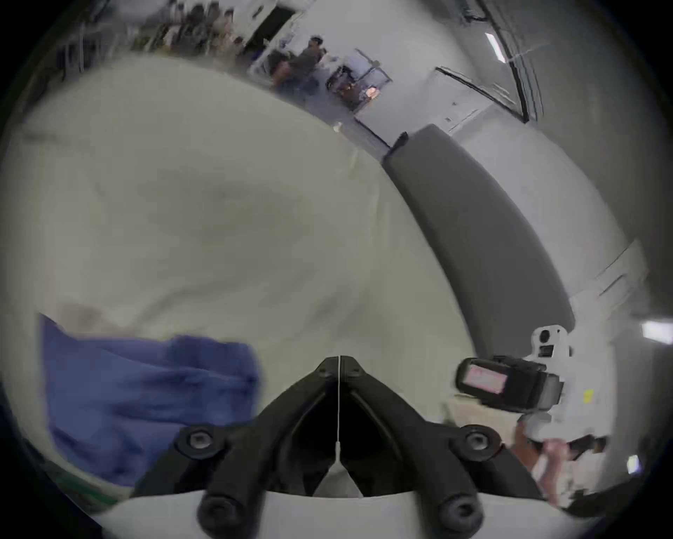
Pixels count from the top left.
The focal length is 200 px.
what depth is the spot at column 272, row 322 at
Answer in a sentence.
I'd say 269 mm.
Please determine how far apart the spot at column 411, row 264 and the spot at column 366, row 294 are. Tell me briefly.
Around 321 mm, point to point.
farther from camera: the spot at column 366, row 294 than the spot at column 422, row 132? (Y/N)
N
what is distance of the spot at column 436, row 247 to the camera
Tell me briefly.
About 950 mm from the camera.
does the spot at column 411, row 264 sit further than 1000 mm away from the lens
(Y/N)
N
